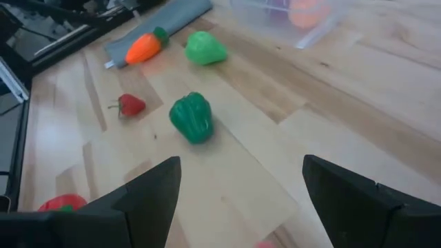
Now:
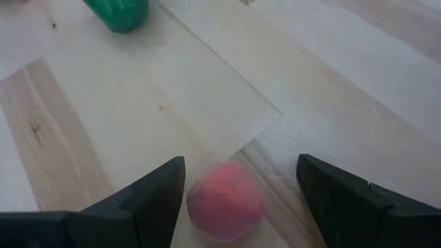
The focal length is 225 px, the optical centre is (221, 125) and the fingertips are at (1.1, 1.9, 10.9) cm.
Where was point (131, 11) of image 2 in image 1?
[204, 133]
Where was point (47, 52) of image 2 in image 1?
[152, 156]
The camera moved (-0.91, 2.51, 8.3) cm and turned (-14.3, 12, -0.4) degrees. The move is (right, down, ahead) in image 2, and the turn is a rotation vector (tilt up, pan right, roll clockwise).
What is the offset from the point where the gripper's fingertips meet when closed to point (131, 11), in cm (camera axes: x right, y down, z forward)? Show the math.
Match in image 1: (204, 133)
Lens distortion: small
Without the rotation = (204, 133) rotated by (14.3, -12, 0.4) degrees = (154, 75)
Shift in y = 75 - 11 = 64 px
Pixels from centre = 75 - 125 = -50 px
Depth = (focal length * move down - pixels from centre * move ahead) / shift = (225 * 2.51 - (-50) * 8.3) / 64 = (564.75 - (-415)) / 64 = 979.75 / 64 = 15.3 cm
Right of the camera = (x - centre x) * depth / focal length = (131 - 221) * 15.3 / 225 = -6.1 cm
Down from the camera = (y - centre y) * depth / focal length = (11 - 125) * 15.3 / 225 = -7.8 cm
Offset = (right, down, depth) - fingertips = (-6.1, -7.8, 15.3) - (1.1, 1.9, 10.9) = (-7.2, -9.7, 4.4) cm
Between the fingers? no
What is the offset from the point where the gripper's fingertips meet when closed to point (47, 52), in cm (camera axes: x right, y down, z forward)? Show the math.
Match in image 1: (152, 156)
Lens distortion: small
Without the rotation = (152, 156) rotated by (14.3, -12, 0.4) degrees = (96, 99)
Shift in x = 96 - 47 = 49 px
Pixels from centre = 96 - 221 = -125 px
Depth = (focal length * move right - pixels from centre * move ahead) / shift = (225 * (-0.91) - (-125) * 8.3) / 49 = (-204.75 - (-1037.5)) / 49 = 832.75 / 49 = 17.0 cm
Right of the camera ≈ -13.3 cm
Down from the camera ≈ -5.6 cm
Offset = (right, down, depth) - fingertips = (-13.3, -5.6, 17.0) - (1.1, 1.9, 10.9) = (-14.4, -7.5, 6.1) cm
Between the fingers? no
